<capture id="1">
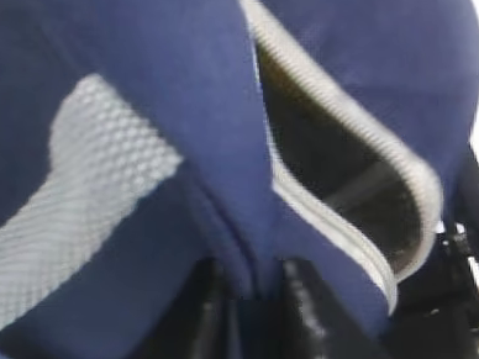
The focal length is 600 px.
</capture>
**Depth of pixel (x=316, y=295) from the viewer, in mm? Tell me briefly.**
About 100 mm.

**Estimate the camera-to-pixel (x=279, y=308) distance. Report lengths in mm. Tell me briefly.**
About 106 mm from the camera.

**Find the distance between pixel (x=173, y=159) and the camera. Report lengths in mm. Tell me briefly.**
The depth is 94 mm.

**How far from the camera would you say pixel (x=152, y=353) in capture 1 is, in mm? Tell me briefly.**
The camera is 85 mm from pixel (x=152, y=353) in capture 1.

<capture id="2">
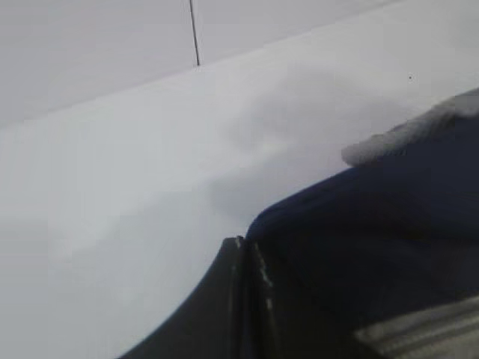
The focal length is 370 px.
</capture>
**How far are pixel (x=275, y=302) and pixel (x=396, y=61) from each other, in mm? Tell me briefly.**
Approximately 451 mm.

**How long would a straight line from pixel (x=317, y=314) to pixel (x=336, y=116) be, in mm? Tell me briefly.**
My estimate is 316 mm.

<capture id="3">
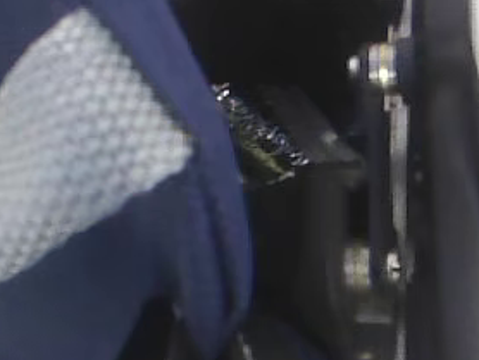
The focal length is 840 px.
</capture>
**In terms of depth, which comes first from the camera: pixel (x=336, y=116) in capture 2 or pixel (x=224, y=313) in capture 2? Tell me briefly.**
Pixel (x=224, y=313) in capture 2 is closest.

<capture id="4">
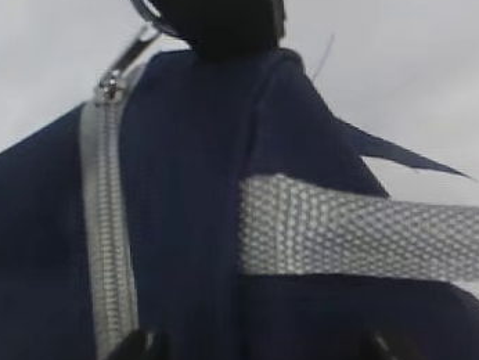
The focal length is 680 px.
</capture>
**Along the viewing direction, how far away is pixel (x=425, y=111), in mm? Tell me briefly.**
Maybe 266 mm.

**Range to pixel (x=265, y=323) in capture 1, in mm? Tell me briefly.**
Around 107 mm.

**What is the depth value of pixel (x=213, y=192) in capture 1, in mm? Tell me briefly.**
Roughly 96 mm.

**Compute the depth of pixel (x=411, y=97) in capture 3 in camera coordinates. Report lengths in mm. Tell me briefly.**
It's roughly 115 mm from the lens.

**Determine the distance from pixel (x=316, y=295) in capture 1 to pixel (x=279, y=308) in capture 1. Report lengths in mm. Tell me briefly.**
Best guess: 9 mm.

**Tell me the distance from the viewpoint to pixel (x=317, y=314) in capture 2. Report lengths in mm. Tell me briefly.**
Around 75 mm.

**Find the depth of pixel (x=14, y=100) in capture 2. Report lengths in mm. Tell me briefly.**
The depth is 353 mm.

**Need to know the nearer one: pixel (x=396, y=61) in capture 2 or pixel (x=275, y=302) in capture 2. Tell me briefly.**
The closer one is pixel (x=275, y=302) in capture 2.

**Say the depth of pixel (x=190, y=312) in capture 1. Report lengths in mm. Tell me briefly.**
Somewhere near 95 mm.

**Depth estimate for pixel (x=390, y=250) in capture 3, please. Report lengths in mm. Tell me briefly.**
The depth is 111 mm.

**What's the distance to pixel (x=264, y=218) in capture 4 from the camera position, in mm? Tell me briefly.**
Pixel (x=264, y=218) in capture 4 sits about 110 mm away.

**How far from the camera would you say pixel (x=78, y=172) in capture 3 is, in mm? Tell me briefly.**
91 mm from the camera.

